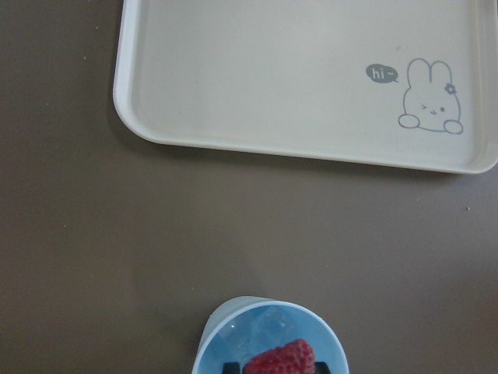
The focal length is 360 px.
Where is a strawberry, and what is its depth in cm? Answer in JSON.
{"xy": [294, 358], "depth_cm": 15.1}
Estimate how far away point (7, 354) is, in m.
0.221
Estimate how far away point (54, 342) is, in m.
0.226
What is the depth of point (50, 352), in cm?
22.5
